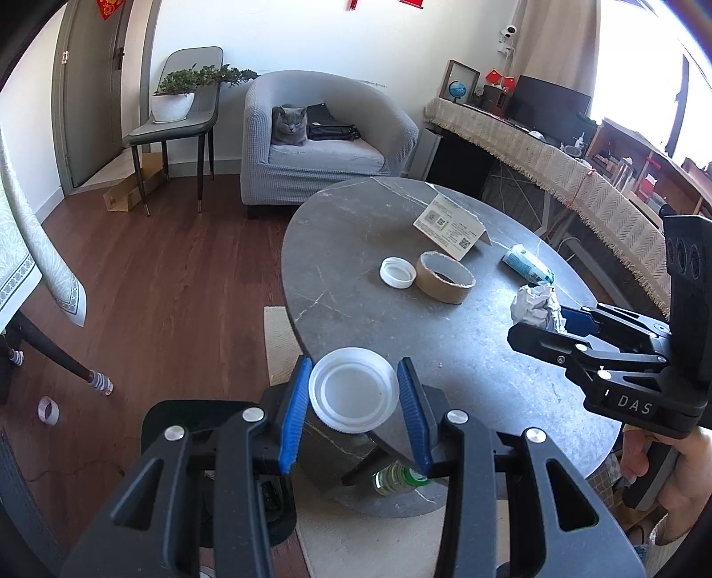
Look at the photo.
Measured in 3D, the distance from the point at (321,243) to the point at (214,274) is 77 centimeters.
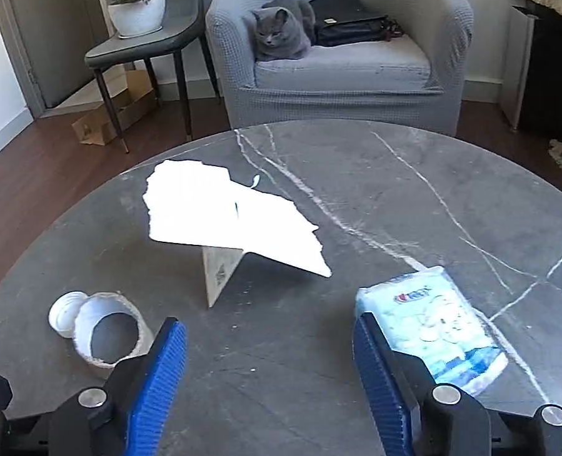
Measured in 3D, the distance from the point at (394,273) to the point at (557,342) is 11 centimeters.
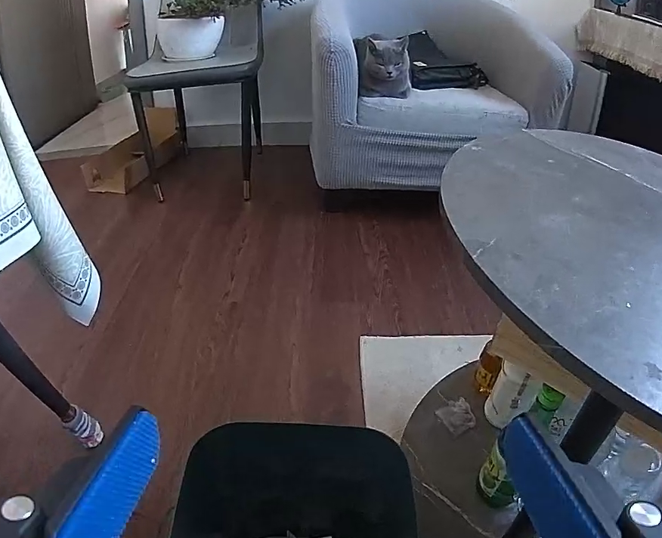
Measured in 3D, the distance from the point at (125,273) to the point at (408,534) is 98 centimeters.
